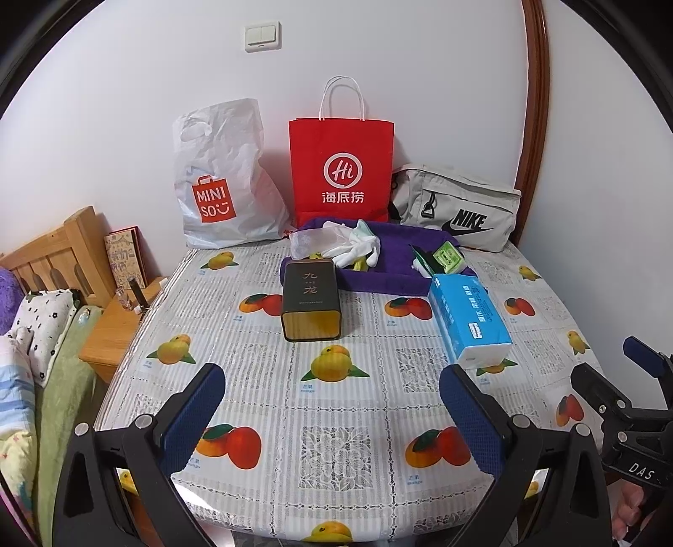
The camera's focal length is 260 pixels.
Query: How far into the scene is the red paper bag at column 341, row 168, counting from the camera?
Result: Looks like 52.6 cm.
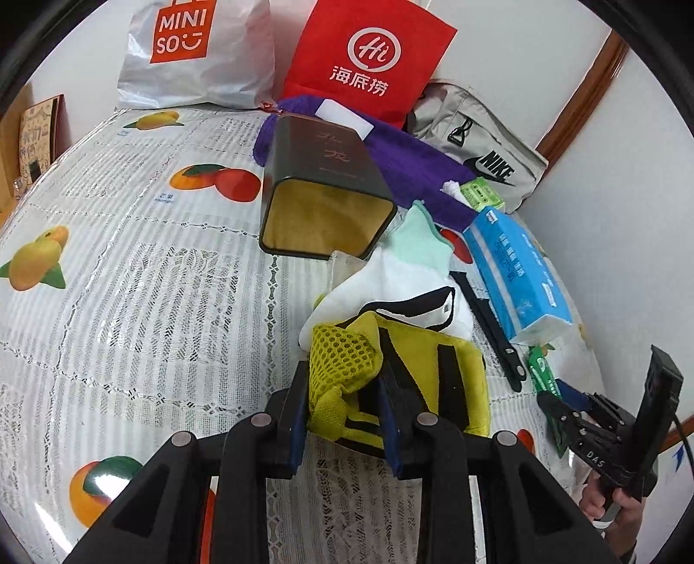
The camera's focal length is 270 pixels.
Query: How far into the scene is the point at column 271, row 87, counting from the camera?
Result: Looks like 31.8 cm.
